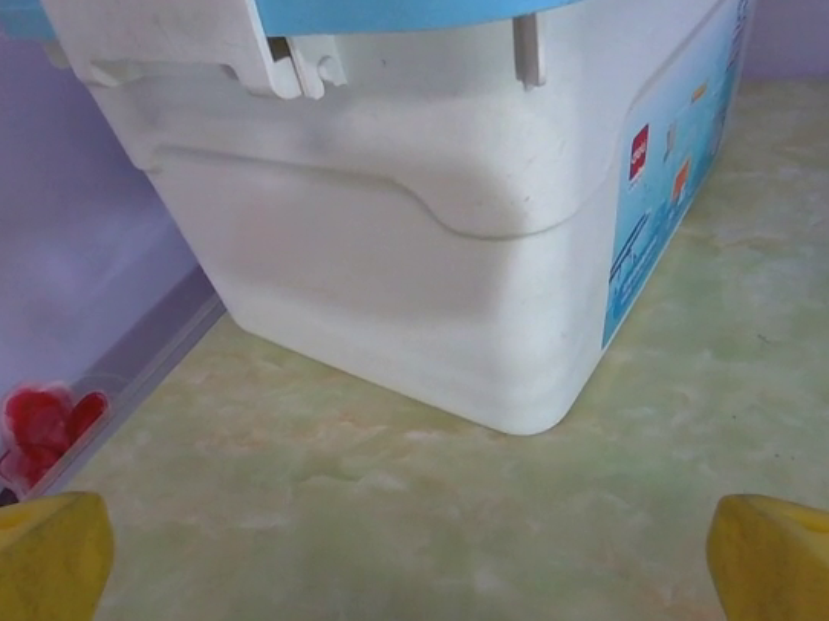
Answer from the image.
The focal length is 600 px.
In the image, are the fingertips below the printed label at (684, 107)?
Yes.
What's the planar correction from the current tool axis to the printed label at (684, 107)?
It's 10.8 centimetres to the right and 2.3 centimetres up in the gripper's frame.
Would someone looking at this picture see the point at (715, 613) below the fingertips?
Yes.
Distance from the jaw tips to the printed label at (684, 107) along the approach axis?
17.6 centimetres.
